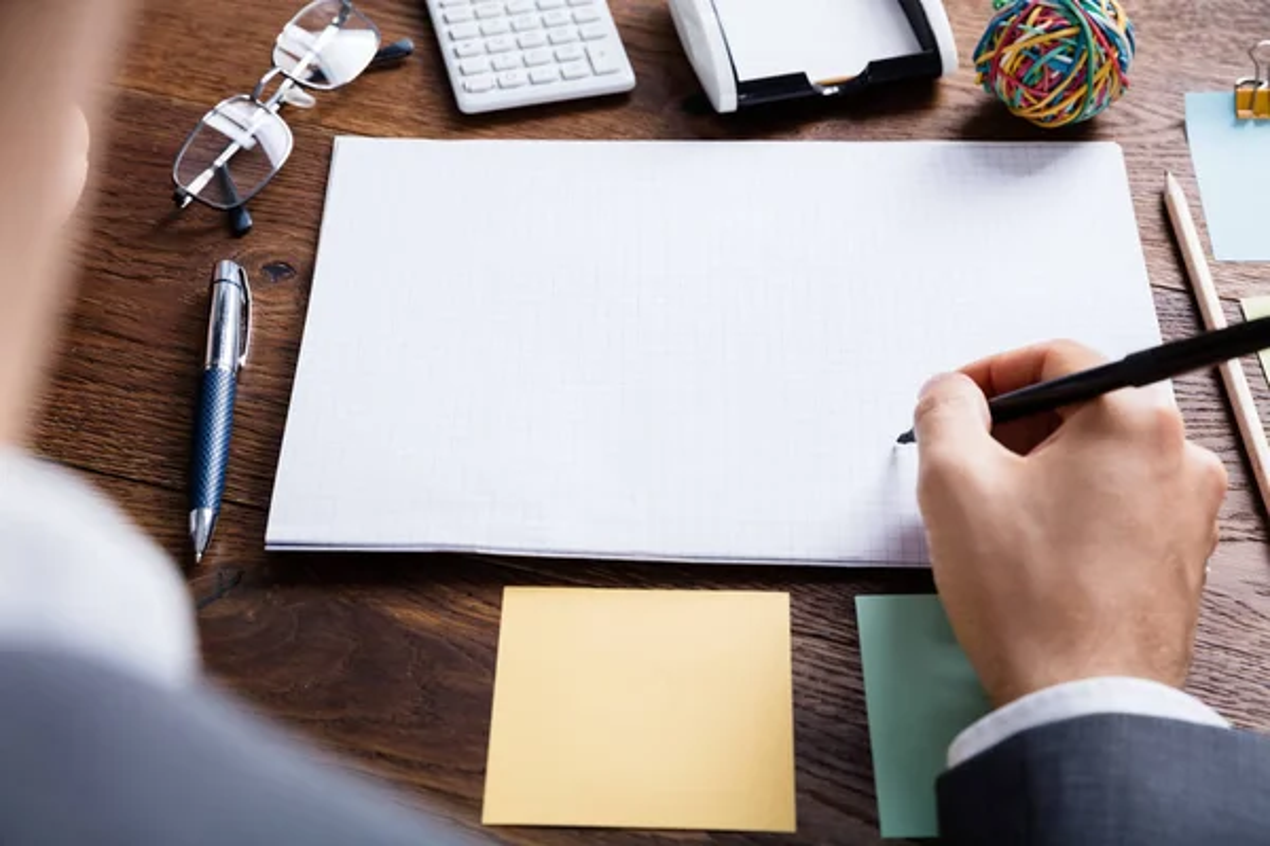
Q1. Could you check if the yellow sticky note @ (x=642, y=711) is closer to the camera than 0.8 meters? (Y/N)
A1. Y

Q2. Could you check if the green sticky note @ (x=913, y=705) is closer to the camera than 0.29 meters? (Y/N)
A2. N

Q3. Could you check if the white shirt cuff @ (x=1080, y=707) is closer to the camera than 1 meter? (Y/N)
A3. Y

